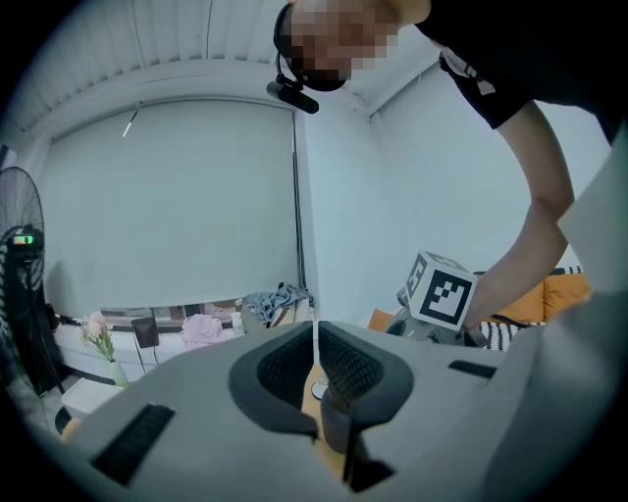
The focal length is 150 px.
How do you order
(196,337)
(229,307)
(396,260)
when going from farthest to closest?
1. (396,260)
2. (229,307)
3. (196,337)

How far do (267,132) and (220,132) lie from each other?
37.3 centimetres

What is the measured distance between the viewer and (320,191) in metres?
0.98

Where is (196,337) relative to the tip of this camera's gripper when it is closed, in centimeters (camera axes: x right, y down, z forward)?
(-70.6, 47.0, 55.8)

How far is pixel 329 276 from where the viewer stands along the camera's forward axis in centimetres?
101.6

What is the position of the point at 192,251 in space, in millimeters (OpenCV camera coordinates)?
(-798, 9, 817)

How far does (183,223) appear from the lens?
777 mm

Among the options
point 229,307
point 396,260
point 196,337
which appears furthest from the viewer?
point 396,260

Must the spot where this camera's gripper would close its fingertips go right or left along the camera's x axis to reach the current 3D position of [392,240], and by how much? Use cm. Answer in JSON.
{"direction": "right", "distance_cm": 73.0}

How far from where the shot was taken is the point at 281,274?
113.2 cm

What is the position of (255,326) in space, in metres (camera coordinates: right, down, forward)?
(-0.356, 0.471, 0.811)

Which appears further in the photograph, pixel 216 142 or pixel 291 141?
pixel 291 141

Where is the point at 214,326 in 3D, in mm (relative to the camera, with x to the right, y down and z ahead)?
(-626, 485, 767)

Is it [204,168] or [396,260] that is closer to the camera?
[204,168]

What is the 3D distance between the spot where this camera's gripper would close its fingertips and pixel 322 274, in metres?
0.88

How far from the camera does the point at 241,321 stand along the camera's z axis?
828 millimetres

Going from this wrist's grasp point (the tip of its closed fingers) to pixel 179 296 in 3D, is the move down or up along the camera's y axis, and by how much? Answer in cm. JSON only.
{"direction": "down", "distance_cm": 26.1}

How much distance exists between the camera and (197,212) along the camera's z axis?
81.7 cm

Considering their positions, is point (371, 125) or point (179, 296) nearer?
point (179, 296)

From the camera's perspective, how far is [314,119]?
0.97 metres

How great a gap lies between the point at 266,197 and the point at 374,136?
1312 mm

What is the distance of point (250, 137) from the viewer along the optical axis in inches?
36.90

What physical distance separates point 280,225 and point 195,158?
79.5 centimetres

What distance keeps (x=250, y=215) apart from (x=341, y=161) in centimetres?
82.7

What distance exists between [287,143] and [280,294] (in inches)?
47.09

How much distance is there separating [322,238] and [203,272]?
83.9 centimetres

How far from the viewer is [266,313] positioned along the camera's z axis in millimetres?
832
